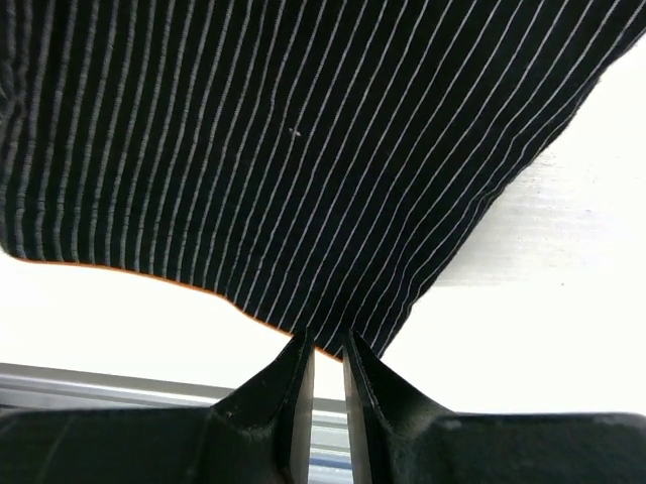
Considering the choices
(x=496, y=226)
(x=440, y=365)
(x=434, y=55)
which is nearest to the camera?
(x=434, y=55)

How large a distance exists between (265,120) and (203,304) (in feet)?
0.396

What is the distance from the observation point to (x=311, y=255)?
15.4 cm

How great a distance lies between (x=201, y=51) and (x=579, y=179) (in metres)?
0.127

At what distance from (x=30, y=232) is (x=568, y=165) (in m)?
0.193

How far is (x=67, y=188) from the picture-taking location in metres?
0.140

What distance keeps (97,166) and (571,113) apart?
0.155m

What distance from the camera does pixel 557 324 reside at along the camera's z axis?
0.594ft

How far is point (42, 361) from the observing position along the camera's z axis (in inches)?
11.22

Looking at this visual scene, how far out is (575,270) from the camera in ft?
0.518

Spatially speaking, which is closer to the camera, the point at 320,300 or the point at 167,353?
the point at 320,300

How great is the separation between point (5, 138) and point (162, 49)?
63 millimetres

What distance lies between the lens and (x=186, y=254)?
0.523 feet

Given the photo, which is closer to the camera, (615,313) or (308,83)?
(308,83)

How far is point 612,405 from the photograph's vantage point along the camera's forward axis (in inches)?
8.61

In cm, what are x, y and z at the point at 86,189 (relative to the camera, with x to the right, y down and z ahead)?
(-8.8, -2.1, 14.1)

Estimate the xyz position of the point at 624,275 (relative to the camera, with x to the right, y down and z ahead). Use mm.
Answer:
(117, 11, 156)

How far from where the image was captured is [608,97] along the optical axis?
0.112 meters

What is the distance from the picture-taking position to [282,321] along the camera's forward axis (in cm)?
17.4

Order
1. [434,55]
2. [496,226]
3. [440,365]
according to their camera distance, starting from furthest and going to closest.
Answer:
[440,365] > [496,226] > [434,55]

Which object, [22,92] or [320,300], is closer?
[22,92]

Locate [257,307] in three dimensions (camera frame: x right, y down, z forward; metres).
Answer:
(-0.032, 0.025, 0.172)

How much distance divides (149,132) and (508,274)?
14.7 cm
